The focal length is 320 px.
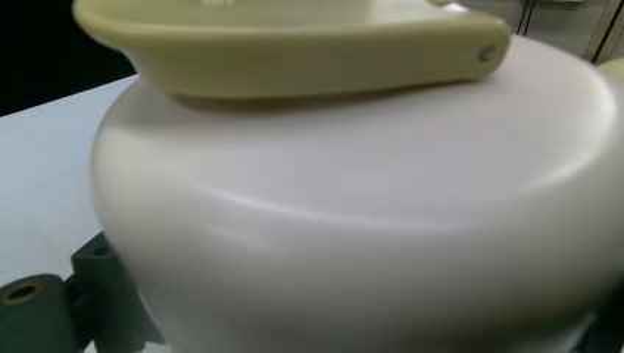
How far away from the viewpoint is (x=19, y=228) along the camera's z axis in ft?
0.627

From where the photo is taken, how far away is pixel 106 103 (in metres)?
0.335

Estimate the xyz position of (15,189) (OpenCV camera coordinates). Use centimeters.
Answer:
(-20.8, 0.9, 22.3)

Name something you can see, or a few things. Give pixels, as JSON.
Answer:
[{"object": "lid", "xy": [302, 61]}]

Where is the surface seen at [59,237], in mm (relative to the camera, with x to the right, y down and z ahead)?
(-146, 36, 183)

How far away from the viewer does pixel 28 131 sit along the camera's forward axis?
0.964ft

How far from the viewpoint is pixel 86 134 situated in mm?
282

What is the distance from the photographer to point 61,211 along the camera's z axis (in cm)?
20.2

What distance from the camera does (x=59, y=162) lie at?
248 millimetres

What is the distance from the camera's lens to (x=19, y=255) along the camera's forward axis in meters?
0.174

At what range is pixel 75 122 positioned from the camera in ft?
0.995
